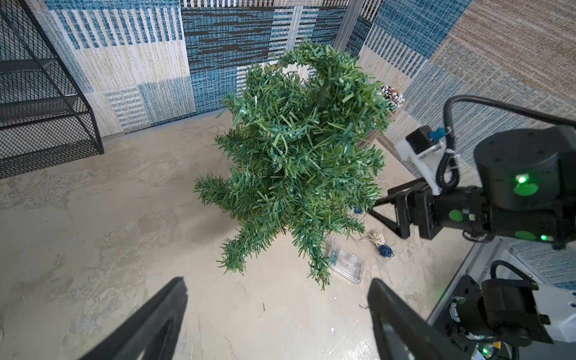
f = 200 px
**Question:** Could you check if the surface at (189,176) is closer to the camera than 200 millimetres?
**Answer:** Nope

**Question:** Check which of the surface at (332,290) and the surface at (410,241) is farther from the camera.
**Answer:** The surface at (410,241)

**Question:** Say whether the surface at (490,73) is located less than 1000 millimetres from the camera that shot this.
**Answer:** Yep

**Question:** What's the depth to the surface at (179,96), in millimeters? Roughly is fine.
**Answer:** Roughly 567 millimetres

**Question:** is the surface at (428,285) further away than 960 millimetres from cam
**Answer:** Nope

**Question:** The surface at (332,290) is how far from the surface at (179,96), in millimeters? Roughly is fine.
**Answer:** Roughly 601 millimetres

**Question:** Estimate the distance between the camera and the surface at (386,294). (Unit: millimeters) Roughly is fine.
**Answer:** Roughly 83 millimetres

